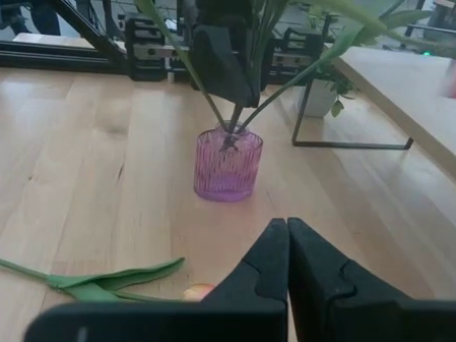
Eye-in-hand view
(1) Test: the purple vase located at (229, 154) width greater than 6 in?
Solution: no
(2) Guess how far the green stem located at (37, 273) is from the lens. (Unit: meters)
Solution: 0.254 m
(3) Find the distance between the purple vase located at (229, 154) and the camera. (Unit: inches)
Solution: 12.5 in
